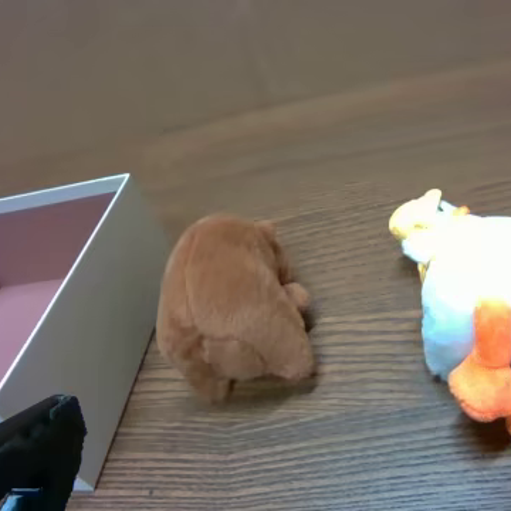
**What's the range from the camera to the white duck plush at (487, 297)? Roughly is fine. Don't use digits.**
eight inches

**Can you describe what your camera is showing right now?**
A brown plush toy sits on a wooden surface between an open white box with a pinkish inside and a white plush toy with orange and yellow parts, with a black gripper part at the lower left.

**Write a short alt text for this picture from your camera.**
Two plush toys on a wooden surface beside an open white box.

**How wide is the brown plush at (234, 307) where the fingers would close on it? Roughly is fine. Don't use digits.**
four inches

